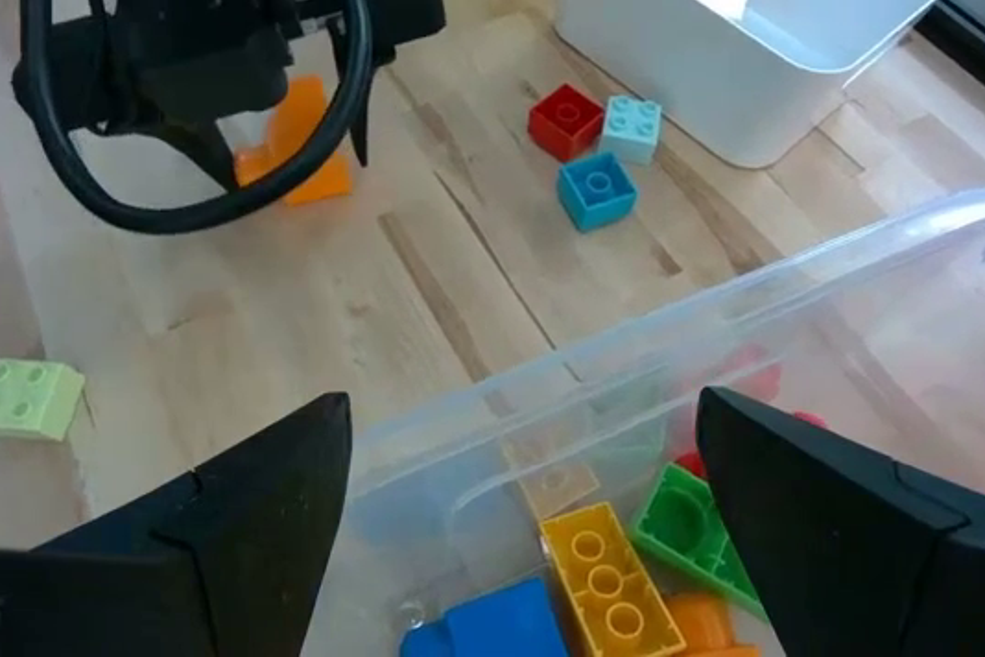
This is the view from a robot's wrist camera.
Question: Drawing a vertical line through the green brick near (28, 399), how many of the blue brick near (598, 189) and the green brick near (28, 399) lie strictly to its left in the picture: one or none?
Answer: none

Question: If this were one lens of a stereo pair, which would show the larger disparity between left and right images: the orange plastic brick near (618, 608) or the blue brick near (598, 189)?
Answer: the orange plastic brick

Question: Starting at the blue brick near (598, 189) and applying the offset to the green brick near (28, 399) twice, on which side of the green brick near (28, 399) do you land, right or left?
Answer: left

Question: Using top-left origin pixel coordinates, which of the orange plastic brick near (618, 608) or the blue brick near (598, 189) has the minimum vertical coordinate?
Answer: the blue brick

